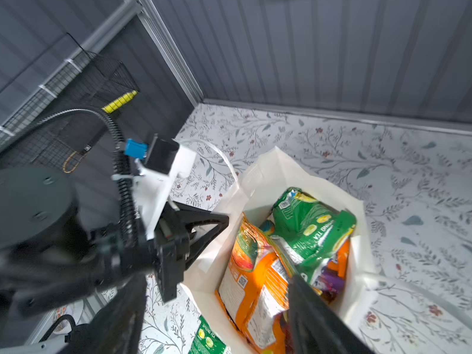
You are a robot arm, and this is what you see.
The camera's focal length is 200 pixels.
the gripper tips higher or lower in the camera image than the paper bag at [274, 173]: Lower.
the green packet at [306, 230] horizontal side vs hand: Right.
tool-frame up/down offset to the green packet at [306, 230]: Down by 0.094 meters.
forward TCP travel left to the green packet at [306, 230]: 0.137 meters.
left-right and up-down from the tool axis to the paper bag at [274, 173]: Right by 0.084 meters, then down by 0.044 meters.
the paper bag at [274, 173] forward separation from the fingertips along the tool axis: 0.192 meters.
